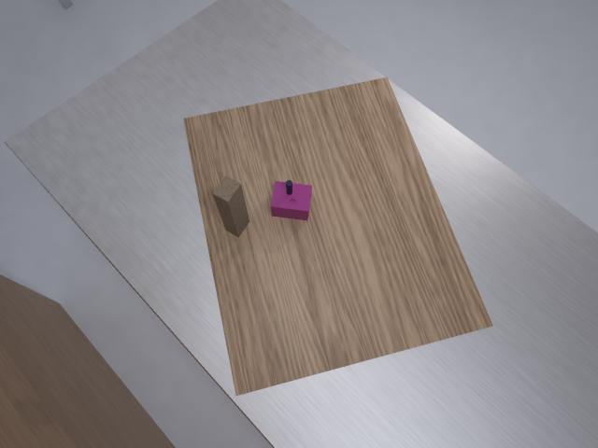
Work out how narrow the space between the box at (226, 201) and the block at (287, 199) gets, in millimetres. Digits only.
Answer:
38
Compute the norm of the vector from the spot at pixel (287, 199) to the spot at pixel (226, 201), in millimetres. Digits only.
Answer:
138
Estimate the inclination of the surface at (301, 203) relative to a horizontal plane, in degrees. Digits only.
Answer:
0
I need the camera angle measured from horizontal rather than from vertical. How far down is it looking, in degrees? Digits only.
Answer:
67
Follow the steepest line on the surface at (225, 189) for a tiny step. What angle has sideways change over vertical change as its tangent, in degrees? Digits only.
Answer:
90
